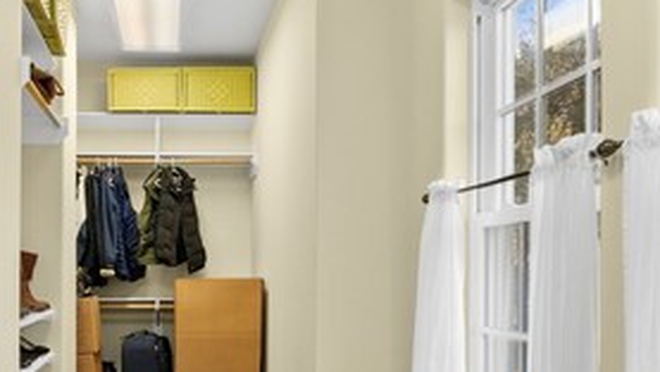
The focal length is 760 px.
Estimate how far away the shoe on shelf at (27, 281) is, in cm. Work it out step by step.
Opposite edges: (23, 250), (35, 312)
Real size ≈ 28.0 cm
Size in the image = sqrt((35 - 23)^2 + (312 - 250)^2) = 63 px
Depth = focal length * real size / size in the image = 760 * 28.0 / 63 = 337.8 cm
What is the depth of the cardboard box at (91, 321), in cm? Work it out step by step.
Opposite edges: (90, 295), (89, 354)
Real size ≈ 34.4 cm
Size in the image = sqrt((90 - 89)^2 + (354 - 295)^2) = 59 px
Depth = focal length * real size / size in the image = 760 * 34.4 / 59 = 443.1 cm
